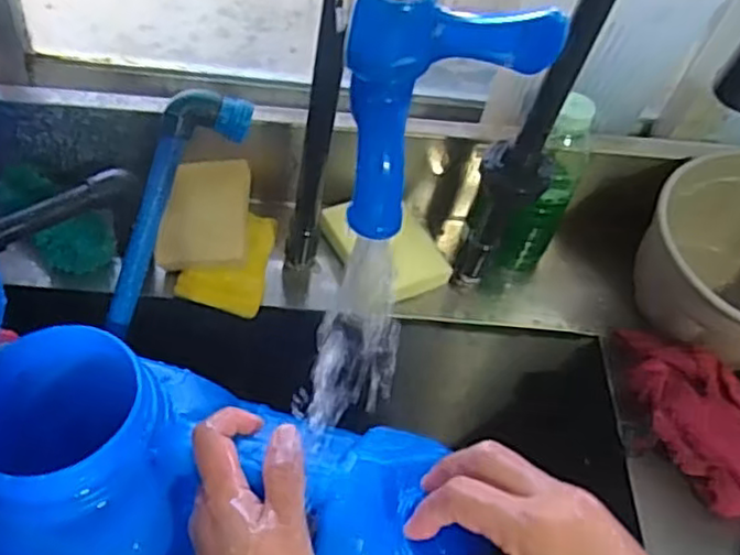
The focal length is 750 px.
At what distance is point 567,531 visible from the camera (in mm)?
334

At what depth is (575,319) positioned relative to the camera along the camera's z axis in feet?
2.27

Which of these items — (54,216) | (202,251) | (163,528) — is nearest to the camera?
(163,528)

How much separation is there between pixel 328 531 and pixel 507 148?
305mm

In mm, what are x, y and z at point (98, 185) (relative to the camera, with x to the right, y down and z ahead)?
(-214, -72, 565)

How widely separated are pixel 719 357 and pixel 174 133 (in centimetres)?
46.5

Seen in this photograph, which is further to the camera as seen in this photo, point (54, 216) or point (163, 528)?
point (54, 216)

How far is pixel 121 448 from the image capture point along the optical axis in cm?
43.2

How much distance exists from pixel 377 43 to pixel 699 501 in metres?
0.48

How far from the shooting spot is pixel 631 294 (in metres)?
0.69

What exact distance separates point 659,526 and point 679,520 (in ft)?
0.05

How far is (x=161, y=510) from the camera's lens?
43.6 centimetres

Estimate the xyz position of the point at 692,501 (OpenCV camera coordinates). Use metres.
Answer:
(0.236, 0.166, 0.591)

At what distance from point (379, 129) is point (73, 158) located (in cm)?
47.7

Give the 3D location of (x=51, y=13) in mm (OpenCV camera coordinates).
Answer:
(-312, -258, 693)

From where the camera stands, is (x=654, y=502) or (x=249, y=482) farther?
(x=654, y=502)

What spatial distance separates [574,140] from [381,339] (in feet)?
1.14

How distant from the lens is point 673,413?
0.59m

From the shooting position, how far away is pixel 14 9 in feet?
2.24

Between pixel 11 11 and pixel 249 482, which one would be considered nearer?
pixel 249 482

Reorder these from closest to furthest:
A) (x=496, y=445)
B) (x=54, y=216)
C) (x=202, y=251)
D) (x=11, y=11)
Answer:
1. (x=496, y=445)
2. (x=54, y=216)
3. (x=202, y=251)
4. (x=11, y=11)

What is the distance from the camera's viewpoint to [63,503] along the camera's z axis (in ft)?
1.36

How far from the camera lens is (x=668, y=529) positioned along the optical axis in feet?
1.92
